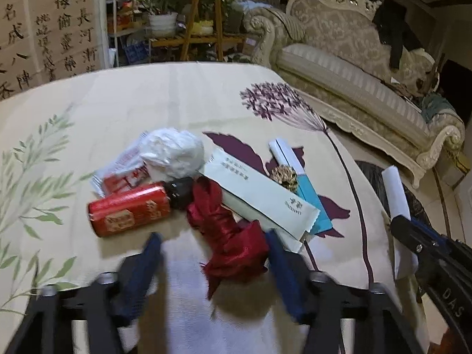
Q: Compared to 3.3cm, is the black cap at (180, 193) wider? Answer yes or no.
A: No.
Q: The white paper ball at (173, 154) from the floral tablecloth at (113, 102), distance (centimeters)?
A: I get 16.1cm.
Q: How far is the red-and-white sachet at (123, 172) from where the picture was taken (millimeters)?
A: 143mm or so.
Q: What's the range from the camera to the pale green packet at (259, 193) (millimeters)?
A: Around 144mm.
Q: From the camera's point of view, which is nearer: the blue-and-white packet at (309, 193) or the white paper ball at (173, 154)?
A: The white paper ball, it seems.
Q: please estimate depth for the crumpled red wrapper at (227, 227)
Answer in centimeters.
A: It's 11.9cm away.
